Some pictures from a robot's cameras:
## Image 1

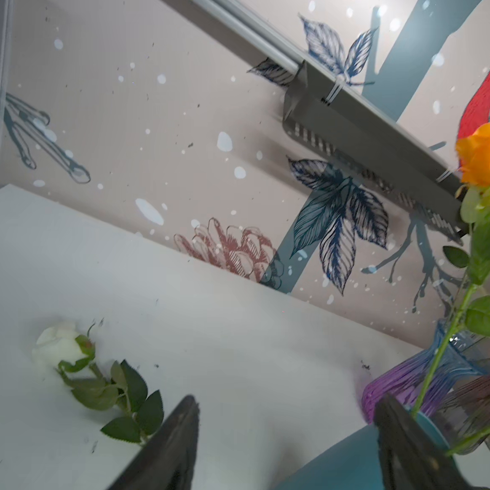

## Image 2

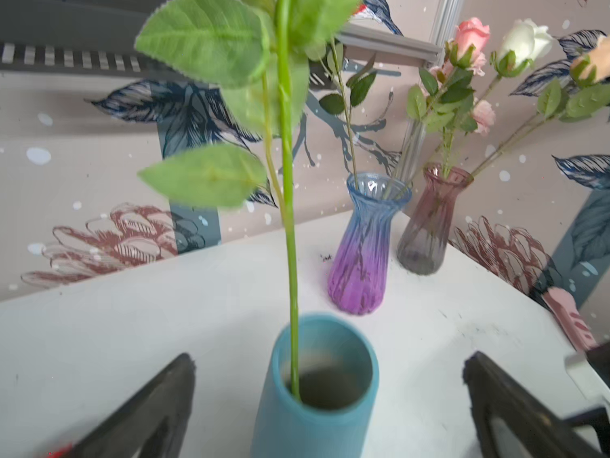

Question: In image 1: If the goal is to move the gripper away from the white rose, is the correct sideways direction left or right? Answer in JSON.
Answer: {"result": "right"}

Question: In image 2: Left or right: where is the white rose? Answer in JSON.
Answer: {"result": "right"}

